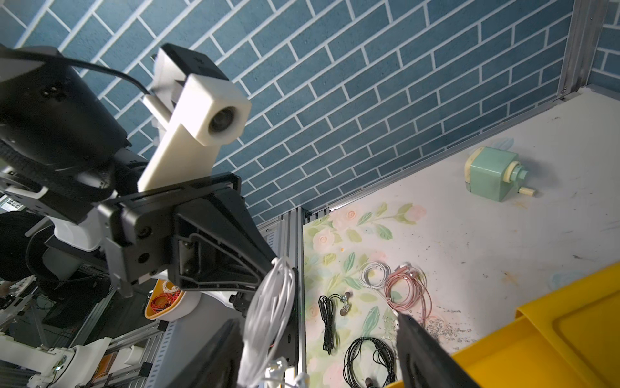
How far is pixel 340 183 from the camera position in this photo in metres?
0.661

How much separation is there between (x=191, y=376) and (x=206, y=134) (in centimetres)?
9.7

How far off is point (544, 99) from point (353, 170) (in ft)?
1.593

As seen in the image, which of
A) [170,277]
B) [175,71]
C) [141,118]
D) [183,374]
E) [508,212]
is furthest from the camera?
[141,118]

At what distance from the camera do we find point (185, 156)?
132 millimetres

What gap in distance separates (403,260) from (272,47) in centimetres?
47.4

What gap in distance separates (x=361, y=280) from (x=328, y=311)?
8.9 centimetres

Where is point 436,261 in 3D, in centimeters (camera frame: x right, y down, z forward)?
(23.0, 10.4, 40.7)

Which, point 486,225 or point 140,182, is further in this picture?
point 486,225

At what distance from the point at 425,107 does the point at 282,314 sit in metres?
0.565

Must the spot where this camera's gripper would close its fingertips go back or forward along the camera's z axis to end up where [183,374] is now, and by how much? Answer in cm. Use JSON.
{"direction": "back", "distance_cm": 3.0}

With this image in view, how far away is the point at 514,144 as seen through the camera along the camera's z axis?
0.471 m

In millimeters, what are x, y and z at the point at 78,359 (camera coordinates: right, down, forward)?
(-702, 439, 650)

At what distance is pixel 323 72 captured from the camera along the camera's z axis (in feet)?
1.531

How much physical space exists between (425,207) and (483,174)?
4.95 inches

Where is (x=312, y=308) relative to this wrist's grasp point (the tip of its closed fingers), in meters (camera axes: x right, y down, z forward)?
(-0.002, 0.168, 0.382)

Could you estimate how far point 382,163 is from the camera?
62.3 centimetres

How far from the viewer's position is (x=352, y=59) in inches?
17.92

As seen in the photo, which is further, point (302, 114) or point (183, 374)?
point (302, 114)

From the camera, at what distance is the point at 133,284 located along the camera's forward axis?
13.1cm

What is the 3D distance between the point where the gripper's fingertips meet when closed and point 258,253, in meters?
0.060

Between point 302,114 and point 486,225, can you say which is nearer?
point 486,225

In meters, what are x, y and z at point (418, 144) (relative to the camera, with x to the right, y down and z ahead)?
(0.285, -0.144, 0.592)

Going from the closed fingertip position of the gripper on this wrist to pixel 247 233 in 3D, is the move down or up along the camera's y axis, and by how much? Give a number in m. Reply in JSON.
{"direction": "up", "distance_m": 0.031}

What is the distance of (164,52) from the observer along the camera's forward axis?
114 mm

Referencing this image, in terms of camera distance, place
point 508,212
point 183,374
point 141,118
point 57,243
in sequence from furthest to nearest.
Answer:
point 141,118
point 508,212
point 57,243
point 183,374

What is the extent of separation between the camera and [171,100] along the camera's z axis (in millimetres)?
125
